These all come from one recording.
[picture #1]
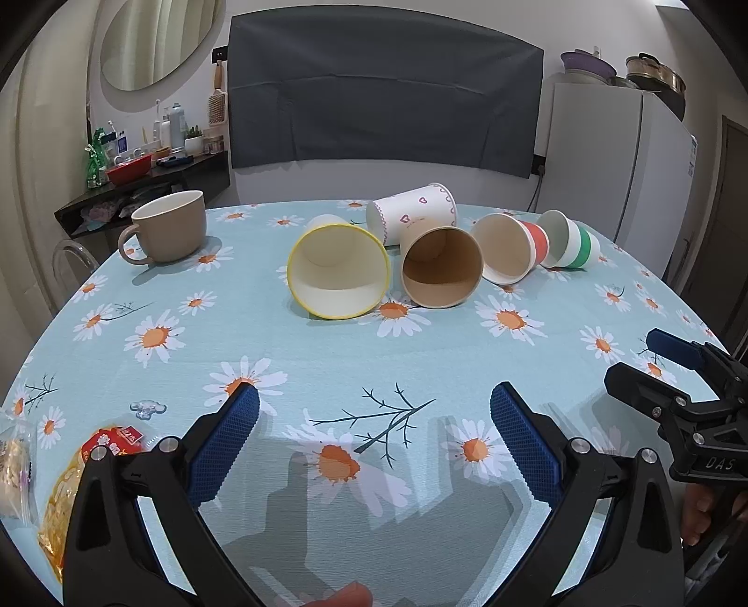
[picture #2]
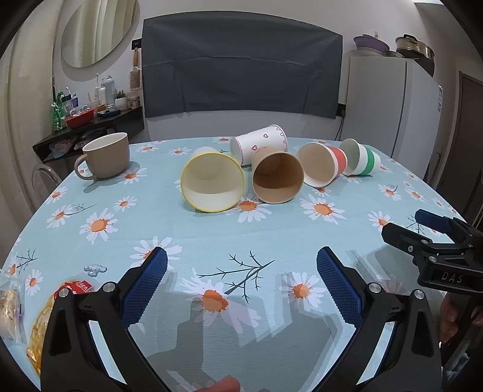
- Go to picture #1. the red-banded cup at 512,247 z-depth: 0.262m.
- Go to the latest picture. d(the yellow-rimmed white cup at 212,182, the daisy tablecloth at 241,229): 0.074m.
